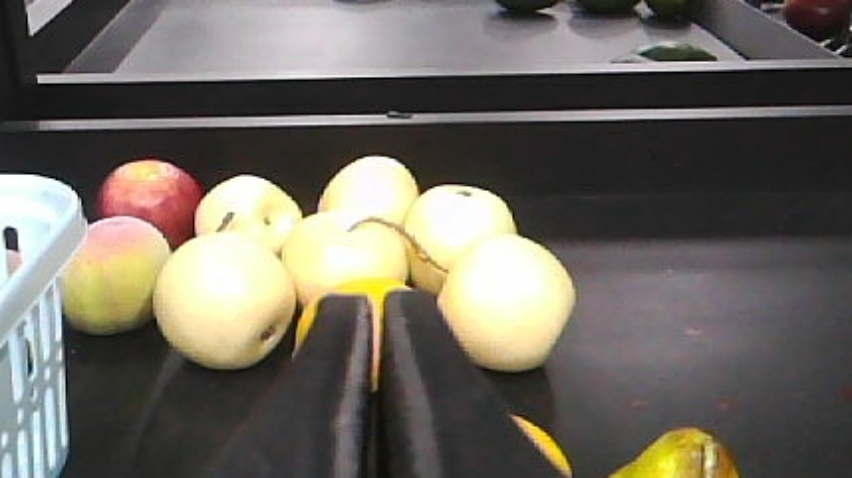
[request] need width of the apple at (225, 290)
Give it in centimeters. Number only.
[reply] 8.1
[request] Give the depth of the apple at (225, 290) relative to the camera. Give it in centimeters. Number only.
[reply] 58.2
